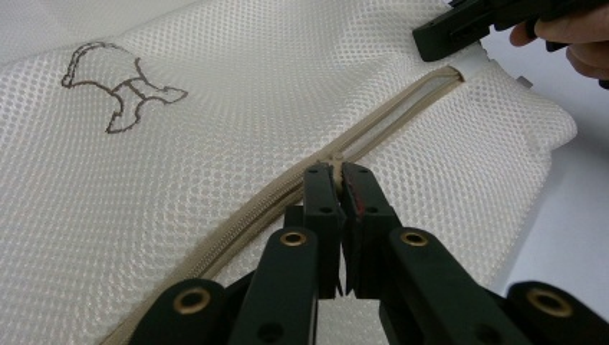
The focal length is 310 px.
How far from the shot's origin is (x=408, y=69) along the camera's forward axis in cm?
20.3

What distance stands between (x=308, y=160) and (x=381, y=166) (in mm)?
40

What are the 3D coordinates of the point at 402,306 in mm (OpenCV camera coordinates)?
(21, 29, 68)

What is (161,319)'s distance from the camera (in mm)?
54

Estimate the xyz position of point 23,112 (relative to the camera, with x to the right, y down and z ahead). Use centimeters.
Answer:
(-15.8, -3.4, 17.4)

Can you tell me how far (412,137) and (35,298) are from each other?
0.605 feet

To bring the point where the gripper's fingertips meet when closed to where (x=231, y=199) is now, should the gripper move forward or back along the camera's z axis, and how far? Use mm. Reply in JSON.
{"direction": "forward", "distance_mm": 27}

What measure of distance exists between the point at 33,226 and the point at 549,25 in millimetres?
290

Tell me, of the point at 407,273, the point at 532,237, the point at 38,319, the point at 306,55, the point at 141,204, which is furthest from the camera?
the point at 306,55

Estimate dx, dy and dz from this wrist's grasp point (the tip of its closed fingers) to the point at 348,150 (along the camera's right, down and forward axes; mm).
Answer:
(13, -19, 51)

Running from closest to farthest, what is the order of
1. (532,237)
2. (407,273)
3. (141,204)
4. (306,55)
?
(407,273), (141,204), (532,237), (306,55)

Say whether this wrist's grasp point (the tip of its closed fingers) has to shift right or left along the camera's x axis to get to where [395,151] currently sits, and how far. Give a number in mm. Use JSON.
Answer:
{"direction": "right", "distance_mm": 41}

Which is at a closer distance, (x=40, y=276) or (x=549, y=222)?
(x=40, y=276)

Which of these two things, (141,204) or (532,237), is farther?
(532,237)

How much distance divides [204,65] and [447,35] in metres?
0.165

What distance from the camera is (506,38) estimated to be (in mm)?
318

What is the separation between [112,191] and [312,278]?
0.135 meters

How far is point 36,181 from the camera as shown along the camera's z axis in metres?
0.162

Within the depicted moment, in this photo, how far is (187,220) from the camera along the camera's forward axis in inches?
5.22

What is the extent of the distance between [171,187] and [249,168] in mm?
38

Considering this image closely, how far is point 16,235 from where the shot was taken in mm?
138

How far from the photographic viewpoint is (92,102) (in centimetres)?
18.6

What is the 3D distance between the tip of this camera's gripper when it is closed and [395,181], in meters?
0.062

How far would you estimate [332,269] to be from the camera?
0.079 meters

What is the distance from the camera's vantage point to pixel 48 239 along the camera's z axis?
0.451 ft

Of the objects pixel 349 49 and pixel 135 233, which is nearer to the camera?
pixel 135 233

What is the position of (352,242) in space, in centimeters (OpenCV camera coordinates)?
(1.3, 1.8, 8.2)
